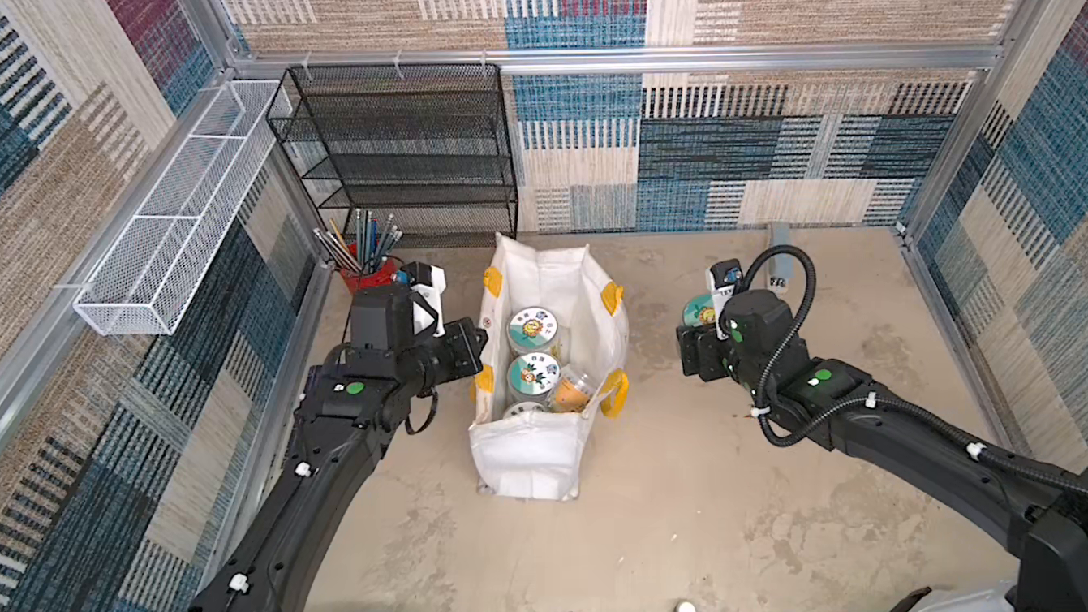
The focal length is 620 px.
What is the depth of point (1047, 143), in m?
0.90
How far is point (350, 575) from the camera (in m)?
0.84
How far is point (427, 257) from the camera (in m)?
1.21
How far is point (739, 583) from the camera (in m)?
0.83
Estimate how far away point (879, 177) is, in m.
1.18
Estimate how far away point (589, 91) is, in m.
1.03
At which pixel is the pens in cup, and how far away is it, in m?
(372, 247), 1.066 m
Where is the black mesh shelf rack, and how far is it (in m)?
(360, 136), 1.090 m
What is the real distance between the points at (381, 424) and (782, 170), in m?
0.89
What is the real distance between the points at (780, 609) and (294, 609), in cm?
61.6
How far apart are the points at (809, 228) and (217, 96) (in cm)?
106.7
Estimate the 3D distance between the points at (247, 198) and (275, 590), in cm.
57.9
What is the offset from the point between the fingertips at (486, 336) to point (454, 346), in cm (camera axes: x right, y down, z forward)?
-1.9, 0.6, -10.1
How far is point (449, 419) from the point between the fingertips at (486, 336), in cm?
13.2
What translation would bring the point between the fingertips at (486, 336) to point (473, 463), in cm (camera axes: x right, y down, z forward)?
-1.5, 16.5, -1.3
